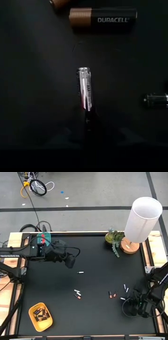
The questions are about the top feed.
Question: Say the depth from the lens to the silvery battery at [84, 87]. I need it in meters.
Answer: 0.095 meters

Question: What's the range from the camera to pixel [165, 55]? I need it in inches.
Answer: 3.9 inches

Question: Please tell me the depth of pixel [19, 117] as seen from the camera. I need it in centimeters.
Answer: 9.9 centimeters

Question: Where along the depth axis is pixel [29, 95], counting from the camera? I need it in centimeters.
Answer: 10.1 centimeters

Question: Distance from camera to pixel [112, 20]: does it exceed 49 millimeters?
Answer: yes

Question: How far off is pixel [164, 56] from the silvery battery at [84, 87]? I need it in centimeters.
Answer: 5.4 centimeters

